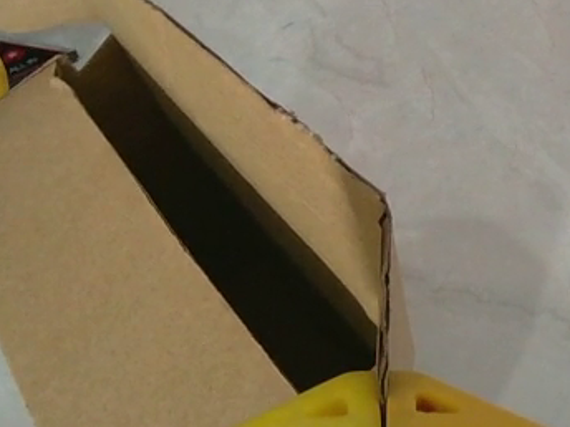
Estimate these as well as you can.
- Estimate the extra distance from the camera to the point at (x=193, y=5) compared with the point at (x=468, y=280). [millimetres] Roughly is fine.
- Roughly 194 mm.
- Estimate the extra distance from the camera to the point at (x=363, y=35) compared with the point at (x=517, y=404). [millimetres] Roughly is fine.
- Roughly 189 mm.
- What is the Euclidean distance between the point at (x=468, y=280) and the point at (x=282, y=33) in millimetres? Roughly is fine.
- Roughly 249 mm.
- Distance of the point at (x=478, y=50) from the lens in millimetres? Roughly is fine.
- Roughly 442 mm.
